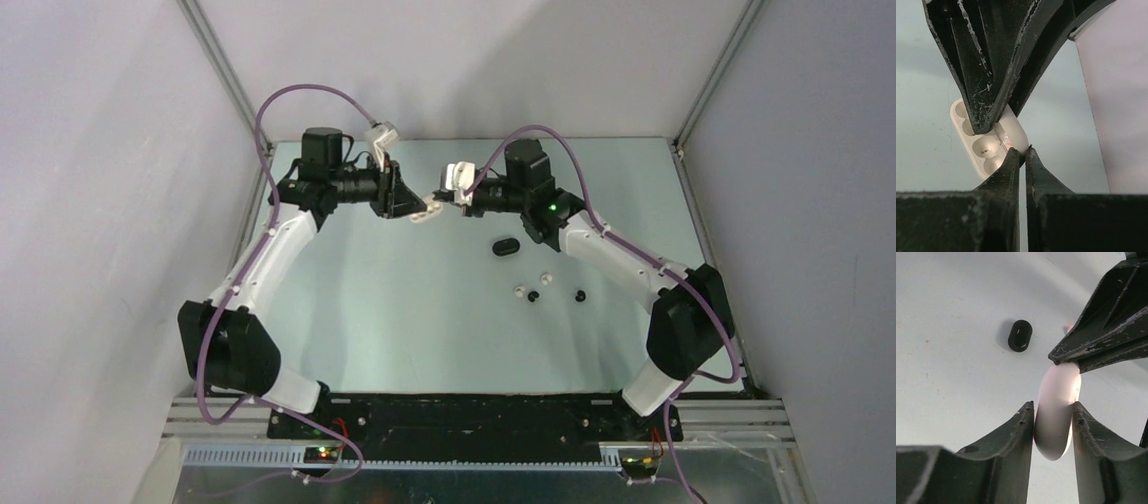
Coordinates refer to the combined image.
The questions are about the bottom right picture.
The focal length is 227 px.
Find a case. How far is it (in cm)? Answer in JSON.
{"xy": [1060, 383], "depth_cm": 13.7}
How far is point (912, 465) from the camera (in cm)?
3.2
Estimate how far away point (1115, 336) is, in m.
0.130
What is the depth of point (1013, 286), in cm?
47.2
